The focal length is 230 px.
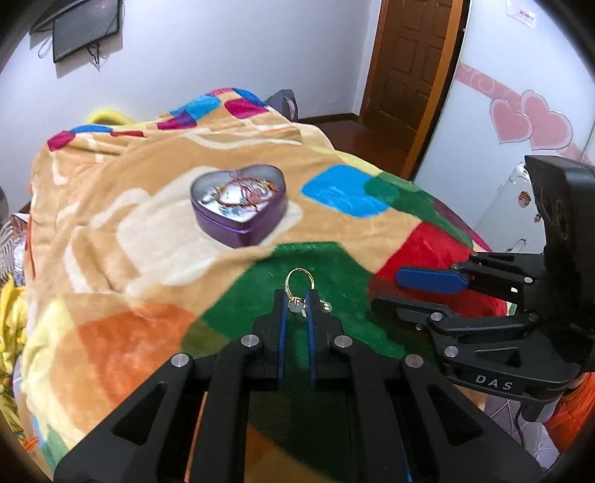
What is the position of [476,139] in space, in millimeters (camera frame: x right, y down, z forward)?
(820, -463, 736)

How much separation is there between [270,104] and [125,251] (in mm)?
1395

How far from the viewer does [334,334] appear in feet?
0.280

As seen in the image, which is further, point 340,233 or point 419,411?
point 340,233

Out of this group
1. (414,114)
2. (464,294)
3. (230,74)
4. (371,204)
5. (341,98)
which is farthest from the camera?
(341,98)

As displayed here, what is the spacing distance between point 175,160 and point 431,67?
71.59 inches

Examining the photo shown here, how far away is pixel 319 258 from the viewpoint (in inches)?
7.44

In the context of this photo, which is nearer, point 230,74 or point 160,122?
point 160,122

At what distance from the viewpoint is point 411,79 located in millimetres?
1289

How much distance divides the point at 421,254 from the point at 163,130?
2.244ft

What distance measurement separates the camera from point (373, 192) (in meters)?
0.271

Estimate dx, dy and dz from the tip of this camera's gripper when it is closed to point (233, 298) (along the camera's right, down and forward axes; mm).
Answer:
(-49, 10, 35)

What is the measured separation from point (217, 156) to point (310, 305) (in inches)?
10.36

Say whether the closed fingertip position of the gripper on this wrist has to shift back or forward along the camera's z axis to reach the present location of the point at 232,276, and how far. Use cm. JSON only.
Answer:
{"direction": "forward", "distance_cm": 4.8}

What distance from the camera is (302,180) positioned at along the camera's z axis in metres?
0.280

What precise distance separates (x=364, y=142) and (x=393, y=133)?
0.968 ft

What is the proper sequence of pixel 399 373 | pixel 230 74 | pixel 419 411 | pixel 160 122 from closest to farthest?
pixel 419 411
pixel 399 373
pixel 160 122
pixel 230 74

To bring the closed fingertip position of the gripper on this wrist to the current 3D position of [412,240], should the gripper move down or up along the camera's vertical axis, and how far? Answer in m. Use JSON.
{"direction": "up", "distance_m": 0.034}

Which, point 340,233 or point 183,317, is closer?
point 183,317

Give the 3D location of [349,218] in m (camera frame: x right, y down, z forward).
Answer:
(0.053, -0.022, 0.233)

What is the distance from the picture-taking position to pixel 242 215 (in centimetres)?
19.3

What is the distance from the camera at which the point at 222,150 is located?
300 millimetres

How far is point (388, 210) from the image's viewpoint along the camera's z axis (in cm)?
24.5

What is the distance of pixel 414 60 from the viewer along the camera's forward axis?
1.163m

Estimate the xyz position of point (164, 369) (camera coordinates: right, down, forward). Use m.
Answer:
(-0.045, 0.044, 0.058)

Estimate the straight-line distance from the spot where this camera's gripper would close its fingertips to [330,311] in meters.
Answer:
0.042

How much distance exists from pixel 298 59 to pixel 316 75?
23.1 cm
